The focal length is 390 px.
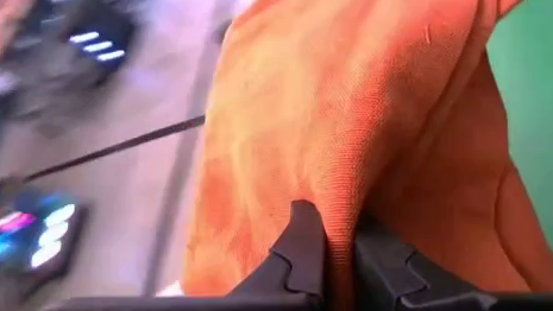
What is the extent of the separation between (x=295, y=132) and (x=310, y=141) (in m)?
0.012

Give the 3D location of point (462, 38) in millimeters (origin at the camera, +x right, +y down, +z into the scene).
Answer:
(51, -32, 104)

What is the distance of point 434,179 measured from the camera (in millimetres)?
116

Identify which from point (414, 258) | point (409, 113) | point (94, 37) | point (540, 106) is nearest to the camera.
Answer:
point (414, 258)

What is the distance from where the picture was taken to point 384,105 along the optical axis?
0.097 m

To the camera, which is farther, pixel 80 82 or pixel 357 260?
pixel 80 82

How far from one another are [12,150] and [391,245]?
3762mm

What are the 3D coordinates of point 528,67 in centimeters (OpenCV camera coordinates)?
(24.2, -8.5, 35.6)

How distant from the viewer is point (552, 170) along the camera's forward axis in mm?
304

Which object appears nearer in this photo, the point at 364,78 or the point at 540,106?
the point at 364,78

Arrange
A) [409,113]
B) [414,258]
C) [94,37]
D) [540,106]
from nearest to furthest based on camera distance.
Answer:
1. [414,258]
2. [409,113]
3. [540,106]
4. [94,37]

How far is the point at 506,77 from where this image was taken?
366 mm

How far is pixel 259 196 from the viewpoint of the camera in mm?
130

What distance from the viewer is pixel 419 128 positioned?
104mm

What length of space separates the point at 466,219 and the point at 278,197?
0.060 metres

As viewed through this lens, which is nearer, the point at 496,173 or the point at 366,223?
the point at 366,223

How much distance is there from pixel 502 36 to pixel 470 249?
35.7 cm

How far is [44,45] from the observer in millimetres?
3036

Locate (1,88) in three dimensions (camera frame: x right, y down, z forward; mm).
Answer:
(-2081, -509, 2979)

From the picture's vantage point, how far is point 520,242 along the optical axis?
120 mm

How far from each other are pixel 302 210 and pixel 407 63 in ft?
0.159

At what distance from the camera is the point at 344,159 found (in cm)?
9.4

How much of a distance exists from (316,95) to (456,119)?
0.146ft
